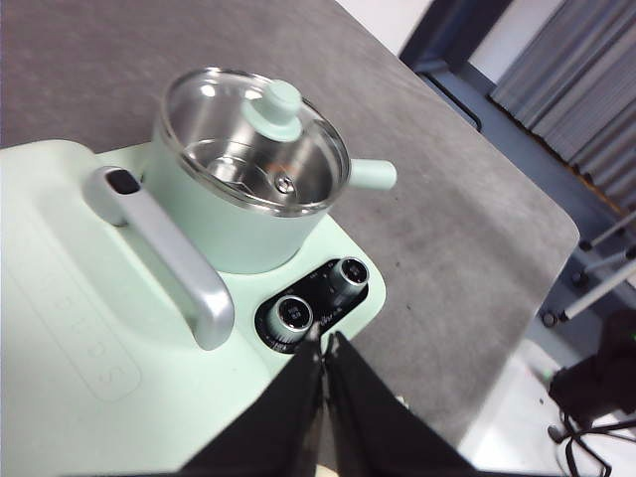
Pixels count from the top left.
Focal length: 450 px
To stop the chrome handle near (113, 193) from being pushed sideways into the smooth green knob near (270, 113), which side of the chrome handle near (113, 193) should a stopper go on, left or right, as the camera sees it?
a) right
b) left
a)
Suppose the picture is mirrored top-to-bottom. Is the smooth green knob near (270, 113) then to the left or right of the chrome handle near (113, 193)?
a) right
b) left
a)
